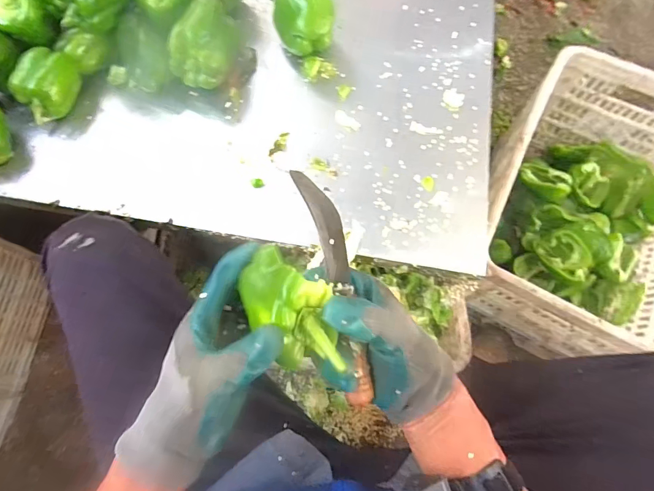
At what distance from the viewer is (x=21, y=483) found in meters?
0.758

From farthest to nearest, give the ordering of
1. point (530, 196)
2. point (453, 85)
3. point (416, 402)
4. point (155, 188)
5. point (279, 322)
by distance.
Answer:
point (530, 196) > point (453, 85) > point (155, 188) > point (416, 402) > point (279, 322)

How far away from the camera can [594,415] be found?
440 mm

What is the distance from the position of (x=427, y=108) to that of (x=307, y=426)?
48.0 centimetres

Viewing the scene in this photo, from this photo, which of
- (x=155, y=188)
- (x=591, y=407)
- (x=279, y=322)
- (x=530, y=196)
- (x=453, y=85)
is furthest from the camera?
(x=530, y=196)

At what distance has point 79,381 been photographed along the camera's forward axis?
40.9cm

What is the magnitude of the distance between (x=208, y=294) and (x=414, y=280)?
0.380 m

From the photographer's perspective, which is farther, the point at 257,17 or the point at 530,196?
the point at 530,196

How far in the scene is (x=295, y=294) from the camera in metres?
0.301

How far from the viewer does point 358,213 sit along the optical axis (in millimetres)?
540

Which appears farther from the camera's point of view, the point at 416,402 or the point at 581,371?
the point at 581,371

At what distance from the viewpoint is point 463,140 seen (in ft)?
1.922

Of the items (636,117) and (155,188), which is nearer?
(155,188)

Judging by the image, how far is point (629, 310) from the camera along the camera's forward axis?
2.506 ft

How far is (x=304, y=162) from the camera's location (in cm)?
57.1

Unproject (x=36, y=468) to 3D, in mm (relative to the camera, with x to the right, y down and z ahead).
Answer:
(-601, 460, 774)

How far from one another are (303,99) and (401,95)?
15.3 centimetres

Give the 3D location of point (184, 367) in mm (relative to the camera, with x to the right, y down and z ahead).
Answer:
(-112, 95, 299)

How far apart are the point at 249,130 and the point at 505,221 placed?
0.594m

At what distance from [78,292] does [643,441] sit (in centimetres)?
59.4

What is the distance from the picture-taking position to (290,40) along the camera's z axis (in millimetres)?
607

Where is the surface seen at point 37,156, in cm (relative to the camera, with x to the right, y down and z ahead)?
(-44.4, -13.7, 57.0)

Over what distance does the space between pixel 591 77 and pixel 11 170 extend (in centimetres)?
105.6
